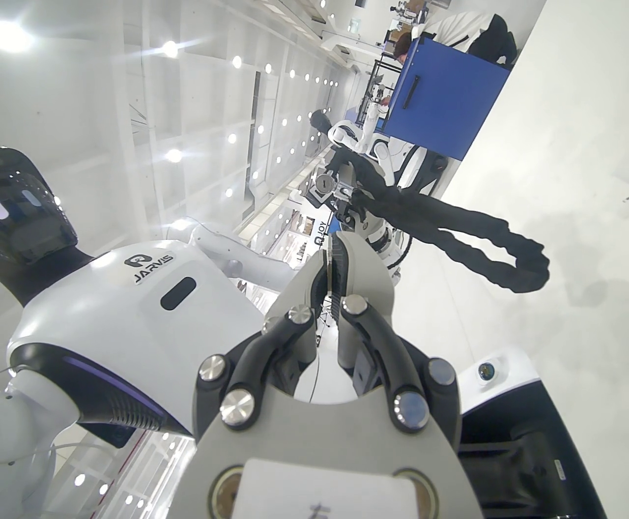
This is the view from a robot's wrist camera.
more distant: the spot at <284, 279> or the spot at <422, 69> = spot at <422, 69>
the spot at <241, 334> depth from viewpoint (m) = 0.419
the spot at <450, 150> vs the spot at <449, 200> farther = spot at <450, 150>
